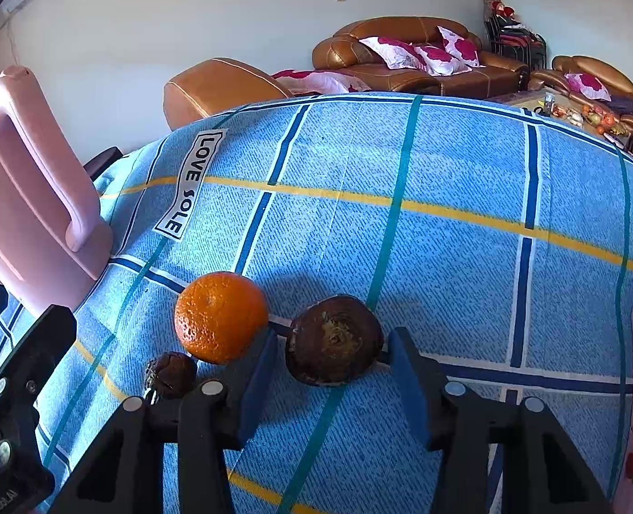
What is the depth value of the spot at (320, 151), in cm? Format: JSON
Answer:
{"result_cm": 17.1}
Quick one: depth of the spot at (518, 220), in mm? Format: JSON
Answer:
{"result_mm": 125}
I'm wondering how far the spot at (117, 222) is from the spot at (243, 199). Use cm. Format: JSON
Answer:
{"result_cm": 18.4}
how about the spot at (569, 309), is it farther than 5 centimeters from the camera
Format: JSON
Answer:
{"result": true}
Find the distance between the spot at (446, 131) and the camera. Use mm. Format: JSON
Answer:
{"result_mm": 145}
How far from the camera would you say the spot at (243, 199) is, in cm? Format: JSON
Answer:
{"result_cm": 17.9}
